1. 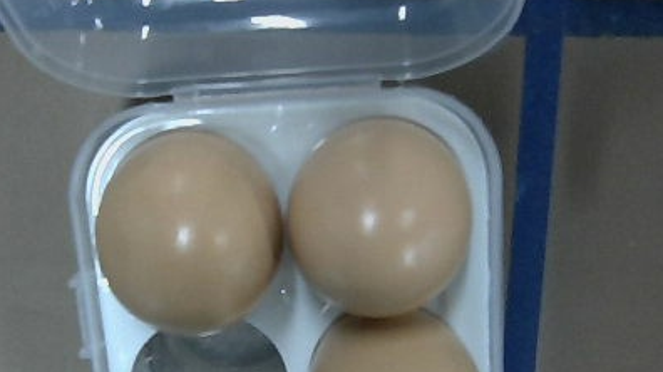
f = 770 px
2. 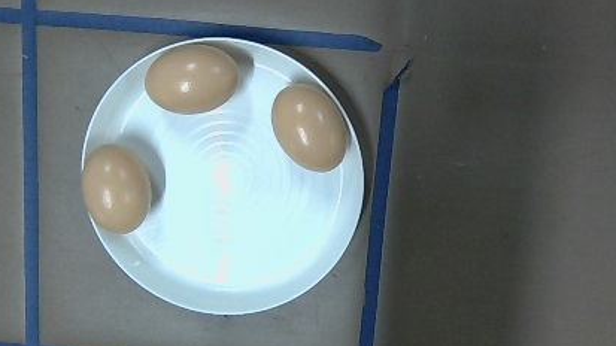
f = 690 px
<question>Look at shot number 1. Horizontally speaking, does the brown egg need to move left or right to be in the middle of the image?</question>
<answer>right</answer>
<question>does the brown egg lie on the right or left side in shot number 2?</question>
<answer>left</answer>
